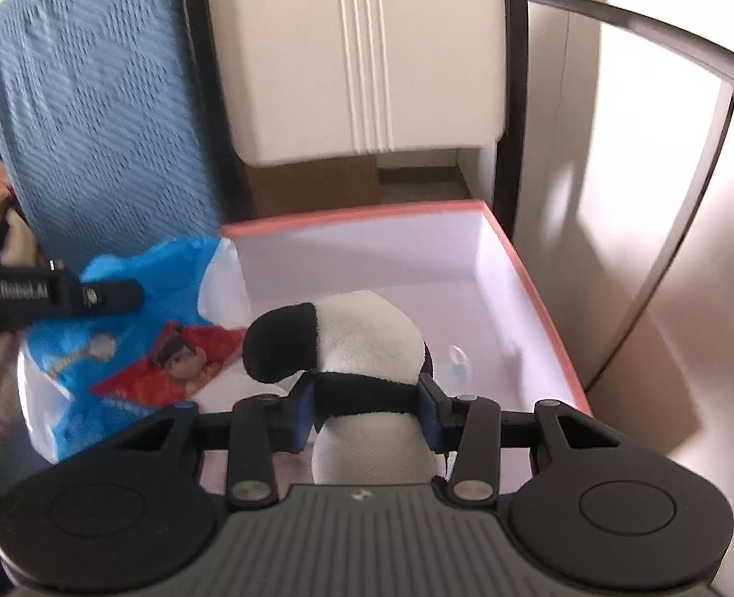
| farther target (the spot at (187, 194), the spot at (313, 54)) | The spot at (187, 194). |
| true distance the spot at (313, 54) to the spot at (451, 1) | 14.8 centimetres. |
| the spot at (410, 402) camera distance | 12.1 centimetres. |
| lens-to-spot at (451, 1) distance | 27.5 centimetres. |
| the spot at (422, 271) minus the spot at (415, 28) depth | 17.2 centimetres. |
